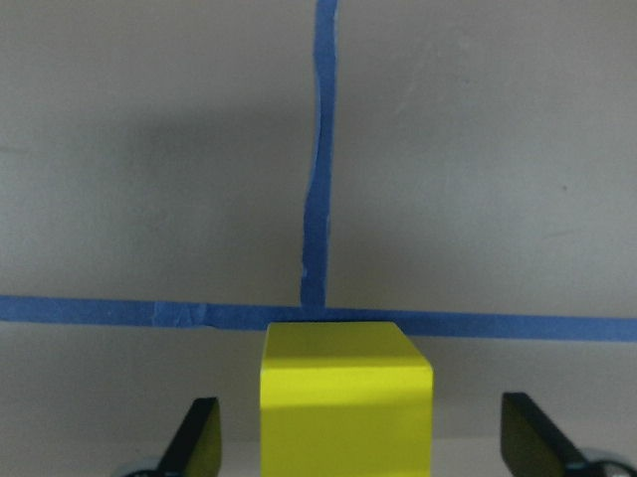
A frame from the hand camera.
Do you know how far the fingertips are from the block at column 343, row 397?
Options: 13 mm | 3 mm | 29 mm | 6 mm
29 mm
